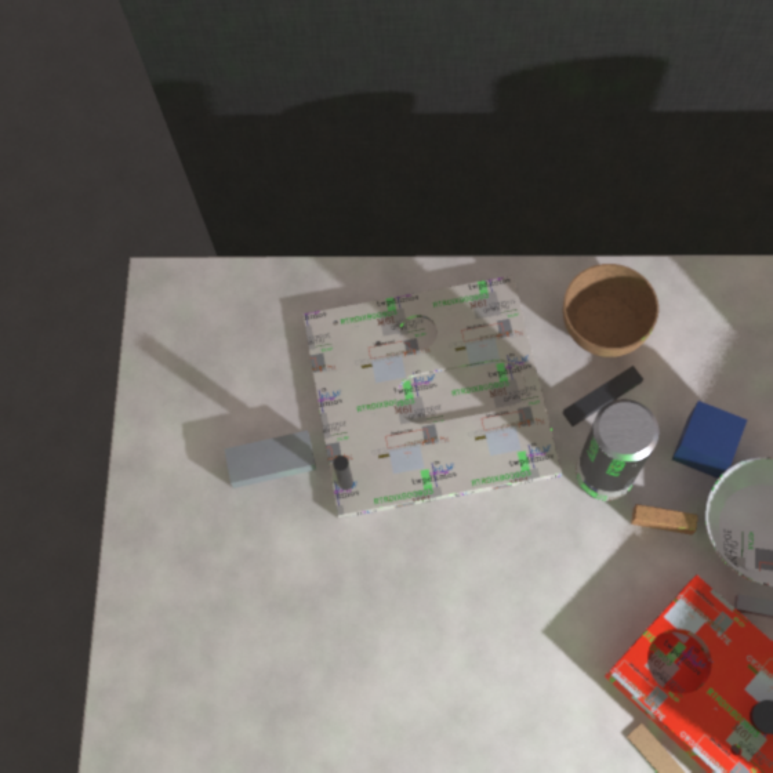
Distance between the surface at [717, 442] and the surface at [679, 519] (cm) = 8 cm
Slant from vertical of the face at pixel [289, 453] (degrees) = 90°
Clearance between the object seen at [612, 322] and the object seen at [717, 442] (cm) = 7 cm
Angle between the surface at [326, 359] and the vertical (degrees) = 90°
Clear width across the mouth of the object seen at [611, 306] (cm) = 8 cm
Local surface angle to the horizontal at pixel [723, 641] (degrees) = 0°
